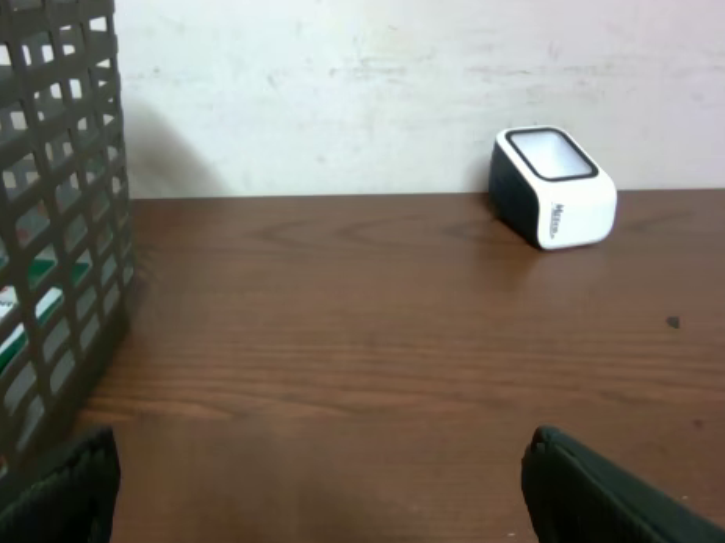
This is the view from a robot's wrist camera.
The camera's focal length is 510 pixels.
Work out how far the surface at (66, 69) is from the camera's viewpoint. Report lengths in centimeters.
~24.8 centimeters.
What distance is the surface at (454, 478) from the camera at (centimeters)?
~28.9 centimeters.
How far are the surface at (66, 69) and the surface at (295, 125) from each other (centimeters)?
~33.8 centimeters.
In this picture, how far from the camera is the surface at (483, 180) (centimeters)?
~63.0 centimeters.
